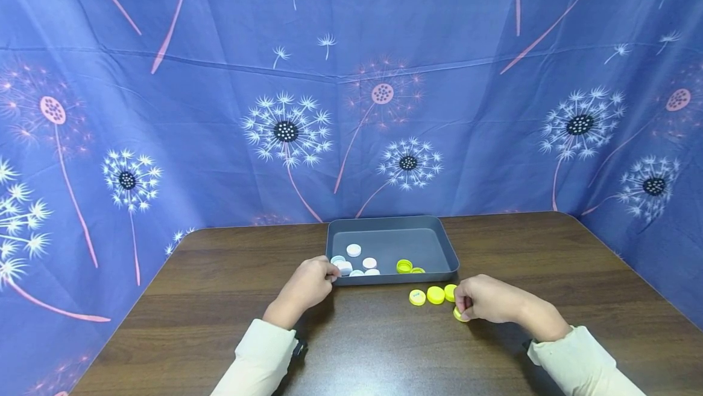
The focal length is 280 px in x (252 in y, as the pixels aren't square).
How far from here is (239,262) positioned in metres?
0.643

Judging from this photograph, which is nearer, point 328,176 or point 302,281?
point 302,281

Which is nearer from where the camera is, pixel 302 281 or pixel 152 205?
pixel 302 281

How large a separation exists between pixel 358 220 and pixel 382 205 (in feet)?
0.265

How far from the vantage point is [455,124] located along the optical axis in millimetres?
567

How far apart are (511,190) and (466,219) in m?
0.136

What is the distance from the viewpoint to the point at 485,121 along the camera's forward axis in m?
0.567

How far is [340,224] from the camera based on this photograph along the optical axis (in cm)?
73.9

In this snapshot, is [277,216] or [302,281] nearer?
[302,281]

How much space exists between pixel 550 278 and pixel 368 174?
1.454ft

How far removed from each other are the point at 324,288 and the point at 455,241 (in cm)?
34.8

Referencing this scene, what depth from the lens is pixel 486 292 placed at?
427 mm

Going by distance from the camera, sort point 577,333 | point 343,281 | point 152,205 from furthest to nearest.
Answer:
point 152,205
point 343,281
point 577,333

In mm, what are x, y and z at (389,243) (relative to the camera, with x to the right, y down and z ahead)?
(89, 120, 661)

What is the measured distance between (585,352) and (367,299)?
0.328 m

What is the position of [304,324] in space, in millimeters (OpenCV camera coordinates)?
(-84, 252, 510)

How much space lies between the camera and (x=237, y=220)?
739mm

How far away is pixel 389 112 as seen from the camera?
55.9cm

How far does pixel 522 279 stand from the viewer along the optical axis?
21.92 inches

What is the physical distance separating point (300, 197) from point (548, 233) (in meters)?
0.612

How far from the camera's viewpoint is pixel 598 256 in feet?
2.001

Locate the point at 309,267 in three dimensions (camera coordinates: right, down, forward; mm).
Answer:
(-72, 131, 479)

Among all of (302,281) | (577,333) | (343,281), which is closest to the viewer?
(577,333)
